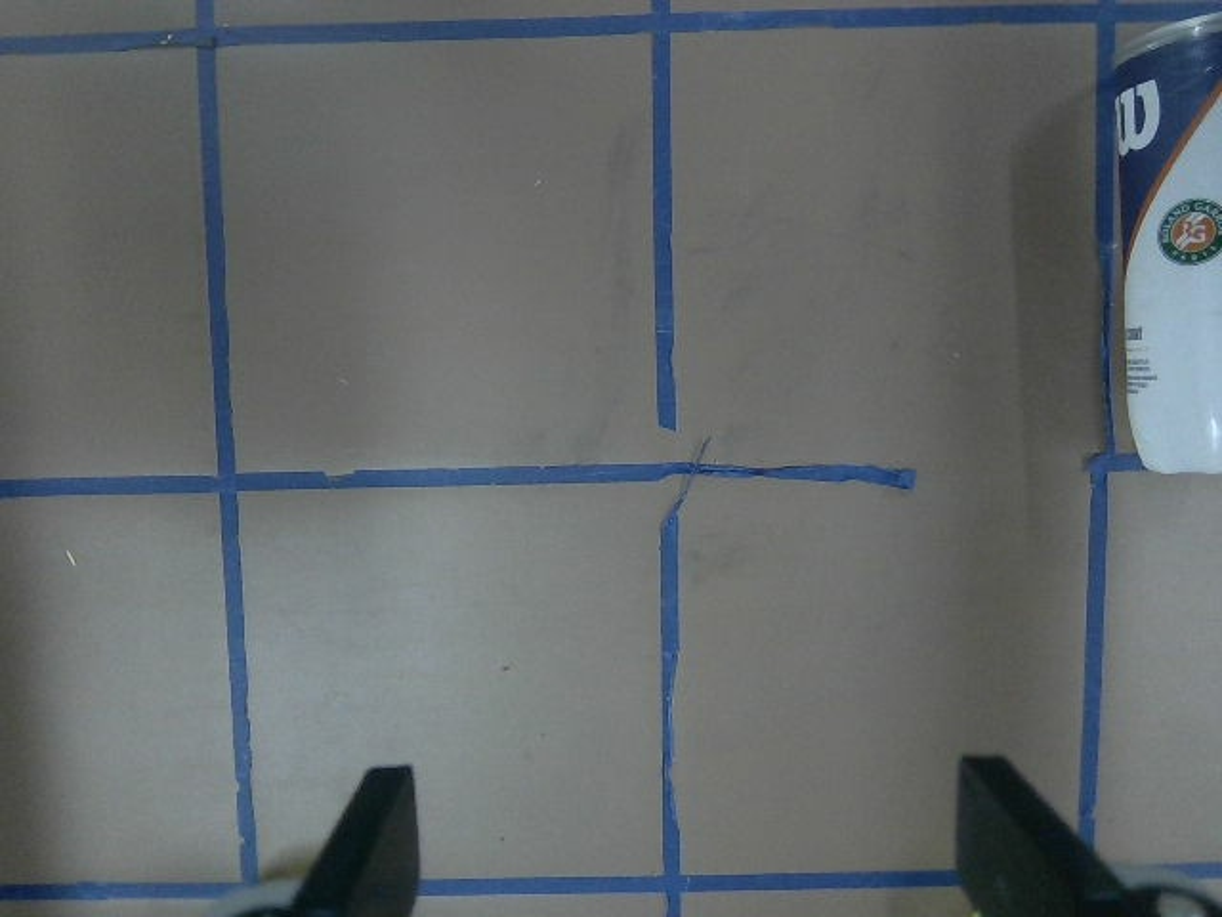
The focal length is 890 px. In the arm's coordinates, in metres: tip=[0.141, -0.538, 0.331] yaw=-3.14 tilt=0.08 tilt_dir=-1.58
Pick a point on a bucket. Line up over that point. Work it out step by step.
Bucket: pixel (1169, 251)
Going straight down, the gripper lands at: (642, 551)
Offset right in the image: about 0.254 m
Offset up in the image: about 0.148 m
Image right, in the arm's axes = (cos(yaw), sin(yaw)) = (cos(-3.14), sin(-3.14)) = (-1.000, -0.002)
Image up, in the arm's axes = (-sin(yaw), cos(yaw)) = (0.002, -1.000)
Move = offset right * image right + offset up * image up = 0.254 * (-1.000, -0.002) + 0.148 * (0.002, -1.000) = (-0.254, -0.149) m
Goal = tip + move = (0.141, -0.538) + (-0.254, -0.149) = (-0.113, -0.687) m
Distance to move = sqrt((-0.254)^2 + (-0.149)^2) = 0.294 m
Lined up before moving (within 0.02 m)? 0.294 >= 0.02, so no
